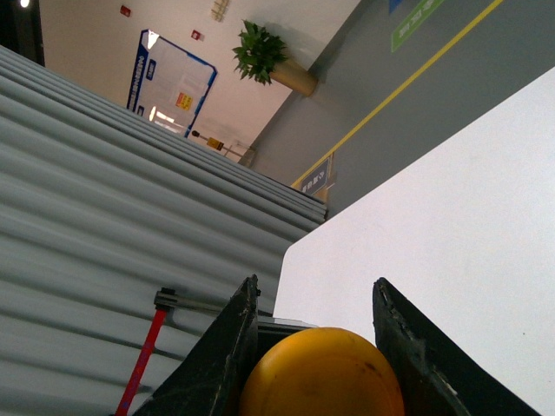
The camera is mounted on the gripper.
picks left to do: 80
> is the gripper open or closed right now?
the black fingers look open, with a gap between them.
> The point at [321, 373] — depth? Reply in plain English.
Measured from the camera, the point at [321, 373] is 2.8 inches away.
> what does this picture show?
it's a tilted view from a gripper camera of a plain white surface next to a grey ridged wall or shutter, with a room and a plant in the background.
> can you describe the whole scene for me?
the view is tilted, with black gripper fingers and a rounded orange thing at the bottom edge and a bare white surface on the right. grey ridged panels fill the left side, with a red and black bar in front of them. further back there's a grey floor with a yellow line, a leafy plant in a pot and a blue-framed board.
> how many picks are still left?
there are 80 picks left.
